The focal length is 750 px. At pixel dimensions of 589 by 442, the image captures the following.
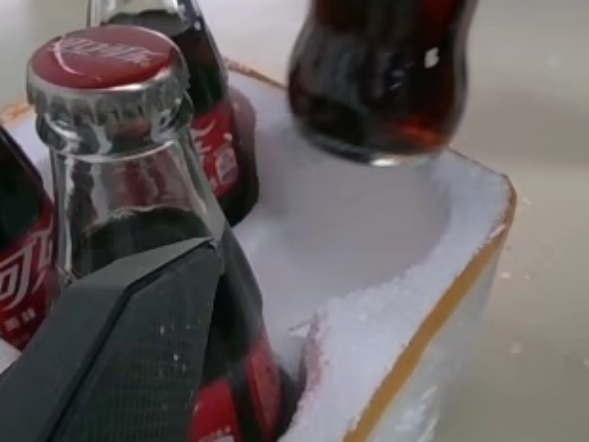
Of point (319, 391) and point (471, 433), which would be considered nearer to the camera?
point (319, 391)

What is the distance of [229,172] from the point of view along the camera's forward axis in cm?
27.0

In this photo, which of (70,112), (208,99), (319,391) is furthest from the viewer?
(208,99)

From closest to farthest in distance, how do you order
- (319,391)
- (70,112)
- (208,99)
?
(70,112), (319,391), (208,99)

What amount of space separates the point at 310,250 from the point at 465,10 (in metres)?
0.095

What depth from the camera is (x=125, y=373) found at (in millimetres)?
75

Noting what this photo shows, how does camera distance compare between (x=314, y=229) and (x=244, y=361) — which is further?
(x=314, y=229)

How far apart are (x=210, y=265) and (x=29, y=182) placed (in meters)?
0.132

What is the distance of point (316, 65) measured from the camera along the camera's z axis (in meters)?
0.216

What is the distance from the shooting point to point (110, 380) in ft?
0.235

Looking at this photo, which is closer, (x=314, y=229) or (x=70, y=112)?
(x=70, y=112)

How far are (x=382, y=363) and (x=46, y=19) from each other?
1.628 feet

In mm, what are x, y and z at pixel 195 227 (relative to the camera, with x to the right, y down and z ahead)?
(-20, 1, 163)

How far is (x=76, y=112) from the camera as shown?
141 millimetres

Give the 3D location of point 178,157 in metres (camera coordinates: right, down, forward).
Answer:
(-0.023, -0.013, 0.155)

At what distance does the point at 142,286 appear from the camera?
0.271 feet

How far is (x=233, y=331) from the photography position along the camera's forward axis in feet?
0.553

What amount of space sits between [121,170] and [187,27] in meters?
0.111

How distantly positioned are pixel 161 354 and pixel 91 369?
14mm

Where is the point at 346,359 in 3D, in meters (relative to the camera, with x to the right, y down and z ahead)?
(0.014, 0.036, 0.191)

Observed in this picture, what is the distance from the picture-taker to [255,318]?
176 millimetres

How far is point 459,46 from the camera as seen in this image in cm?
20.5

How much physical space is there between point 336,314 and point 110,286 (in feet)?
0.423
